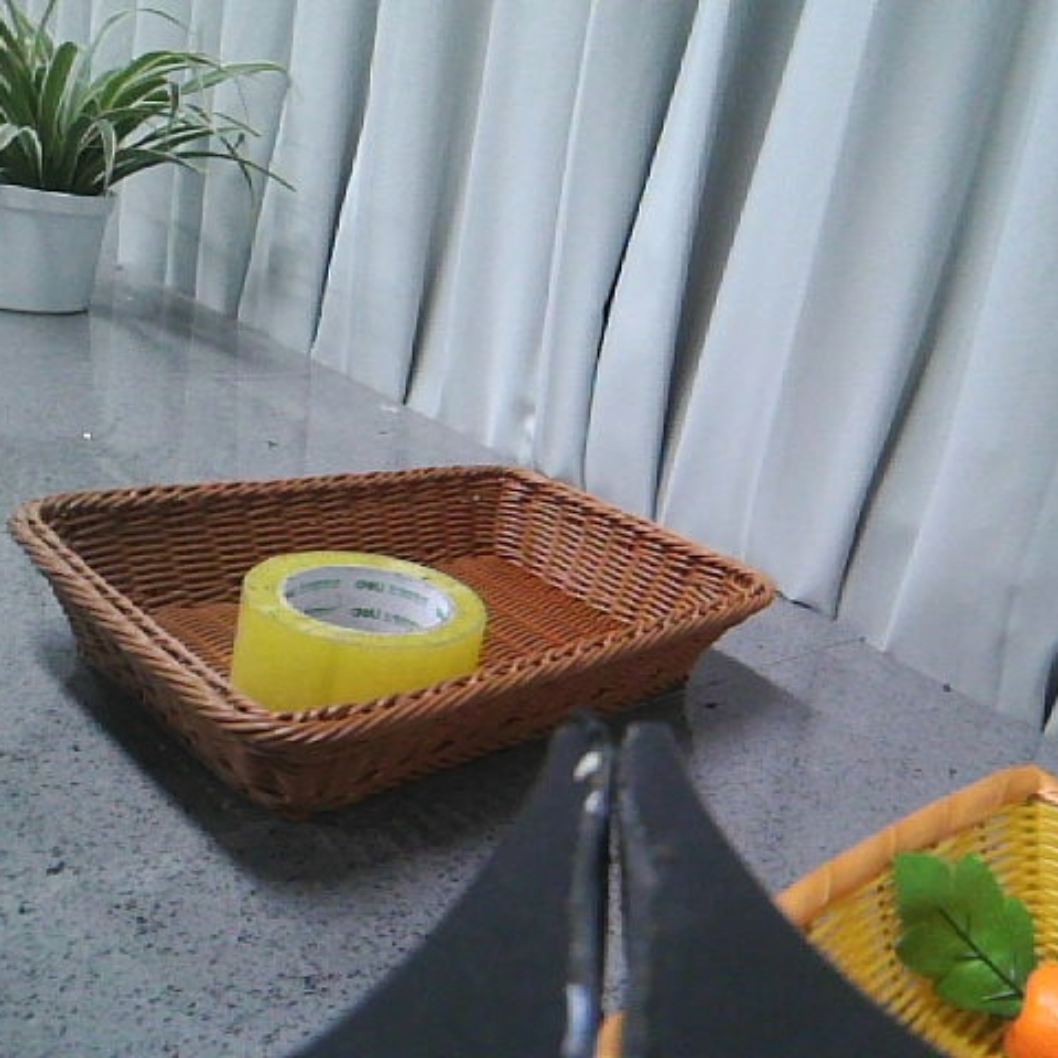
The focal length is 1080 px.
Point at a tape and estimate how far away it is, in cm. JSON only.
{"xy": [371, 605], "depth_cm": 53.1}
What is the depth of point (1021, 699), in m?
0.676
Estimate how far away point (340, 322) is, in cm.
118.6
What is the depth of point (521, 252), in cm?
96.9
